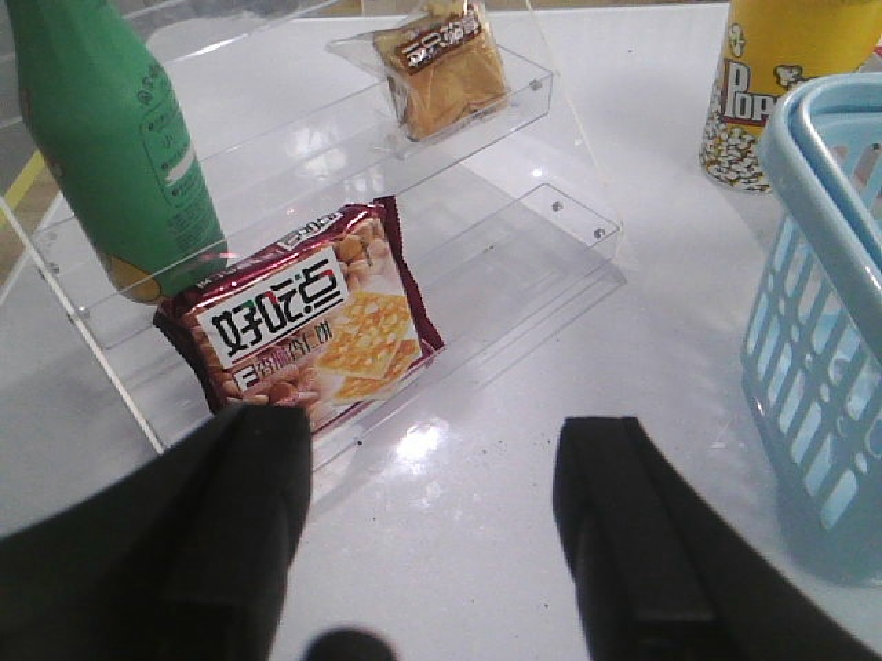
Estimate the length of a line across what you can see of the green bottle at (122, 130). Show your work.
Physical size ~ 6.3 cm
Edges: (50, 166), (177, 103)
Size in pixels = sqrt((177 - 50)**2 + (166 - 103)**2) = 142 px
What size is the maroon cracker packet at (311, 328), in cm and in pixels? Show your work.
Physical size ~ 13.7 cm
Edges: (201, 383), (412, 278)
Size in pixels = sqrt((412 - 201)**2 + (383 - 278)**2) = 236 px
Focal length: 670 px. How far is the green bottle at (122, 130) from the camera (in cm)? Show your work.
Distance = focal length * physical size / size in pixels = 670 * 6.3 / 142 = 29.7 cm
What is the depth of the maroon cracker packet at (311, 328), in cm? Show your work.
Distance = focal length * physical size / size in pixels = 670 * 13.7 / 236 = 38.9 cm
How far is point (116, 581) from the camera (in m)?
0.069
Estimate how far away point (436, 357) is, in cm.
46.9
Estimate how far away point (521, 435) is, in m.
0.427
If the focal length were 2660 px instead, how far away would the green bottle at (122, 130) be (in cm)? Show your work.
Distance = focal length * physical size / size in pixels = 2660 * 6.3 / 142 = 118.0 cm
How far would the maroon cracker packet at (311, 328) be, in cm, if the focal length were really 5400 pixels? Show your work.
Distance = focal length * physical size / size in pixels = 5400 * 13.7 / 236 = 313.5 cm
